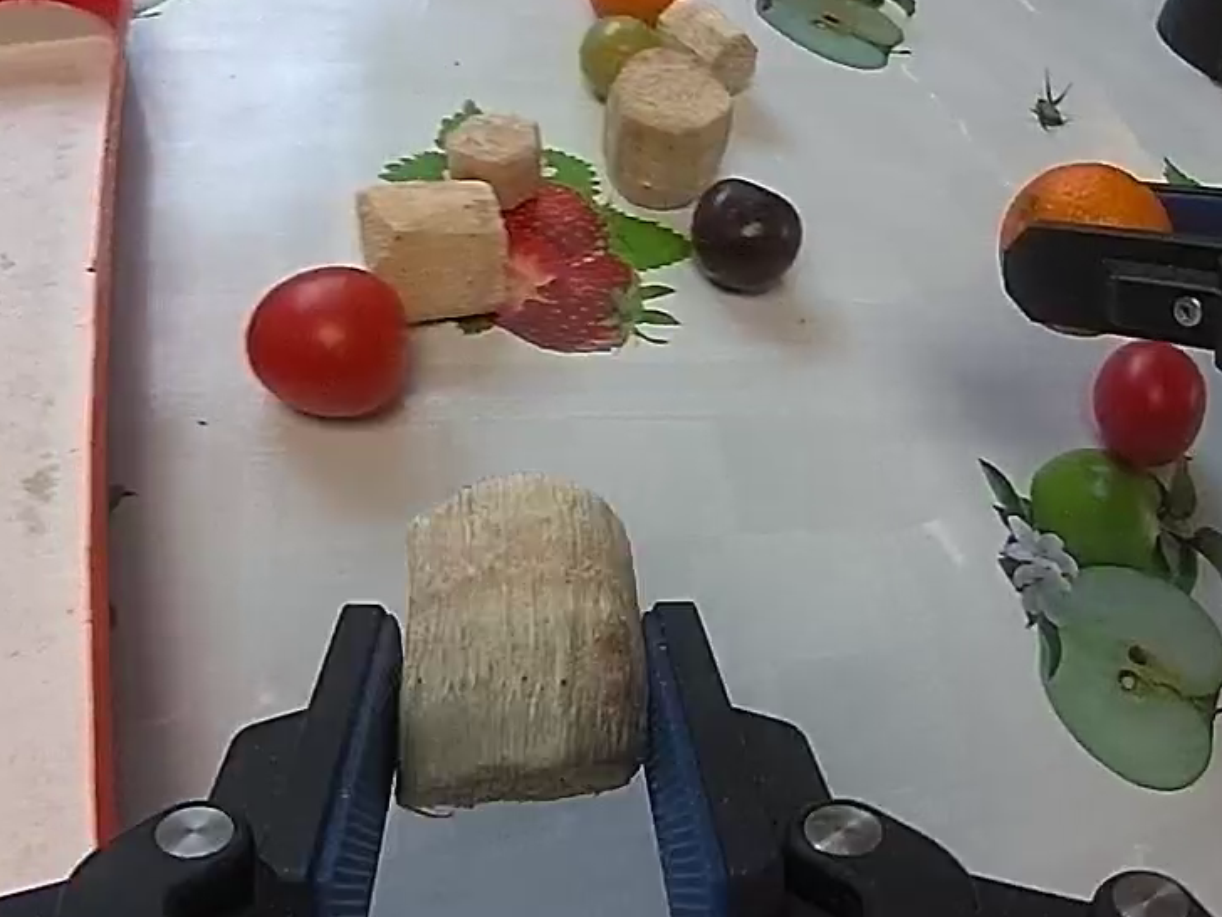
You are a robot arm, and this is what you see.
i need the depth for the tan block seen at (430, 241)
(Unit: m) about 0.226 m
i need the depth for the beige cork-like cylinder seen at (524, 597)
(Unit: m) about 0.110 m
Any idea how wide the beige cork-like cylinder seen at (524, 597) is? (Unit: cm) about 2.6 cm
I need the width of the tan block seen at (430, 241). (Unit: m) about 0.031 m
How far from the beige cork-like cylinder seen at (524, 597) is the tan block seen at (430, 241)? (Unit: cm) about 12.9 cm
